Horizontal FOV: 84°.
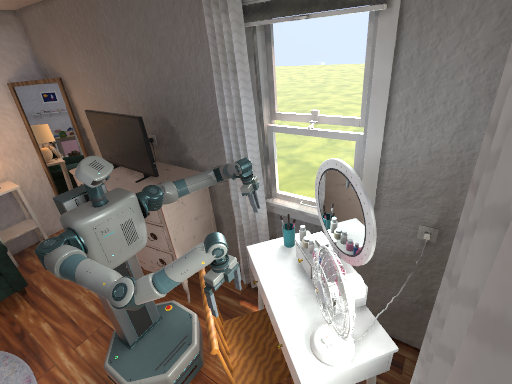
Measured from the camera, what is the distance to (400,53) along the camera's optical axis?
1158 millimetres

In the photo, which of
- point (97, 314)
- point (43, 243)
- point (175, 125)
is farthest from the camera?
point (97, 314)

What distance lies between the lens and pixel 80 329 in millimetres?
2190

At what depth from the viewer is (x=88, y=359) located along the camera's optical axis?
197.0cm

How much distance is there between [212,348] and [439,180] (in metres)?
1.20

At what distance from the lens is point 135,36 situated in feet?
6.46

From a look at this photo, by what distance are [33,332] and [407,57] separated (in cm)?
304.8

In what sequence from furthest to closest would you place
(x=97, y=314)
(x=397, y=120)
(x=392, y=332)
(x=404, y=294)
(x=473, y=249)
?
1. (x=97, y=314)
2. (x=392, y=332)
3. (x=404, y=294)
4. (x=397, y=120)
5. (x=473, y=249)

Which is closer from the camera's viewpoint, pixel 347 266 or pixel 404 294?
pixel 347 266

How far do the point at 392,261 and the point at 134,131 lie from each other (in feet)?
6.03

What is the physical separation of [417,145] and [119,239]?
1416 millimetres

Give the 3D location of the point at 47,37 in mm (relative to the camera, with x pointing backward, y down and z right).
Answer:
(-2617, -1425, -1923)

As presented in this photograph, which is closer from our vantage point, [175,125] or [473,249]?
[473,249]

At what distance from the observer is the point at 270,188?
192.1cm

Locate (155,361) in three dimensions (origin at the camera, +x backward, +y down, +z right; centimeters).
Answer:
(-164.5, 98.2, -58.2)

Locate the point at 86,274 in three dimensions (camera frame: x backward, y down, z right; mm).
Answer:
(-992, 288, -592)

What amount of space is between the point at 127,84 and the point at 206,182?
1.27m

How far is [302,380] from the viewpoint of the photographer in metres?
1.01

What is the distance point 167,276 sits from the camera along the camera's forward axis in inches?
35.67

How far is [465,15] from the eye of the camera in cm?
100.1

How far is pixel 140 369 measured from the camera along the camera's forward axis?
1.61m

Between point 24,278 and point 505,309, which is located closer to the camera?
point 505,309

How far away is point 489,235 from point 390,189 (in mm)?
1452
